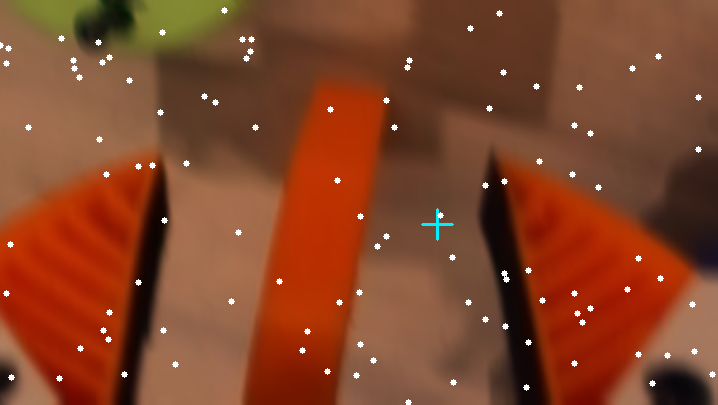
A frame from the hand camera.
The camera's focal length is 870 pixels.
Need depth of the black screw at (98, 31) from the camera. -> approximately 215 mm
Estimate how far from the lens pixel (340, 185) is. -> approximately 199 mm
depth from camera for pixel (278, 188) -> approximately 266 mm
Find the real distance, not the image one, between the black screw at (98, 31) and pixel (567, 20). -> approximately 123 mm
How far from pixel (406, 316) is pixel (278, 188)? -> approximately 61 mm
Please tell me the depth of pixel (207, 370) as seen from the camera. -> approximately 304 mm
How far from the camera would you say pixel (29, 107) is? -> approximately 259 mm
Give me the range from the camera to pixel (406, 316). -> approximately 285 mm
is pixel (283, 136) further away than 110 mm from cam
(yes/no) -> yes
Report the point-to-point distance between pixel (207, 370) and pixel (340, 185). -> approximately 132 mm
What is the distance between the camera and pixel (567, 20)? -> approximately 233 mm
